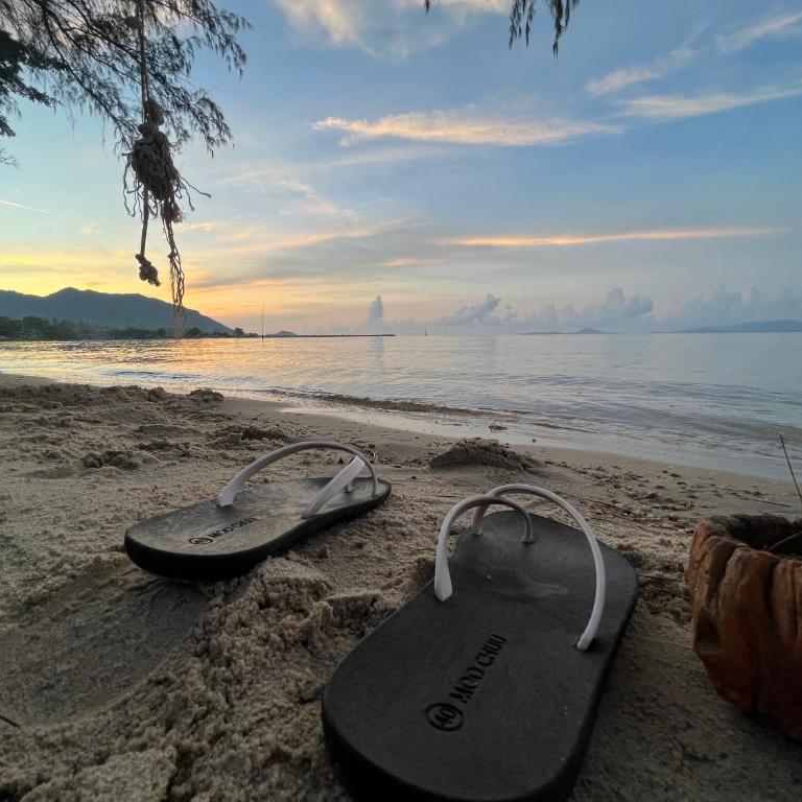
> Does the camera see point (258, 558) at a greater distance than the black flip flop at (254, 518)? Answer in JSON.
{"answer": false}
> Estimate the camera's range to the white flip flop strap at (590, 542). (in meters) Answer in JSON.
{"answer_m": 0.282}
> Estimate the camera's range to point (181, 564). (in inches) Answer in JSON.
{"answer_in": 12.7}
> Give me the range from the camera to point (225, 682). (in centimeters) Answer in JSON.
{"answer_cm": 26.0}
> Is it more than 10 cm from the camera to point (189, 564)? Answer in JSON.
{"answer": true}
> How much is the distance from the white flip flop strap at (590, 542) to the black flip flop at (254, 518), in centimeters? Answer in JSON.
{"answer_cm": 22.7}
